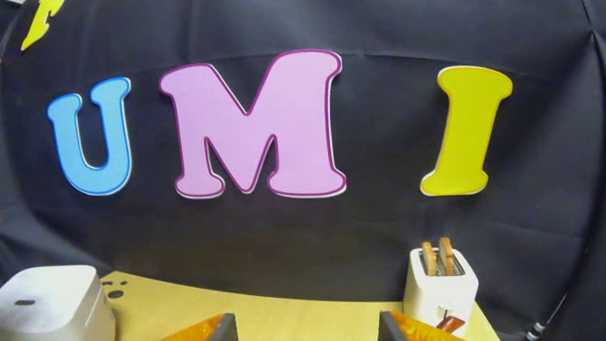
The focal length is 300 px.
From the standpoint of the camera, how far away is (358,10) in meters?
0.468

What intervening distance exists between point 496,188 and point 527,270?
10.27 inches

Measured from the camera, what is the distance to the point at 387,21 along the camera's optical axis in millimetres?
464

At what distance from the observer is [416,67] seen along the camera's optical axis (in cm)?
48.0

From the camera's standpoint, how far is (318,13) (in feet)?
1.577

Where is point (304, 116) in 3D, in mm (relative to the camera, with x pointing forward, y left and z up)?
(520, -3, 111)

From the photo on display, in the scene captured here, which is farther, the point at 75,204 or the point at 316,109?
the point at 75,204

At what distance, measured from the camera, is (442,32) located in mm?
453

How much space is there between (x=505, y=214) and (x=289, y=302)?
0.592 metres

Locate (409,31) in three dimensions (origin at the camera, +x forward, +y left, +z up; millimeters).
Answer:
(463, -199, 301)

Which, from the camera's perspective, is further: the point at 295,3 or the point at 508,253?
the point at 508,253

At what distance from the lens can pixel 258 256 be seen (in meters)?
0.652

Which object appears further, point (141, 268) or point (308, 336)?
point (141, 268)

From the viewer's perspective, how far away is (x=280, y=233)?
617 mm

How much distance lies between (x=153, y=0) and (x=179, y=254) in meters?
0.740

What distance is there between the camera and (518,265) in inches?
20.84

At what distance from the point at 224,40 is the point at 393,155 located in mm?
418
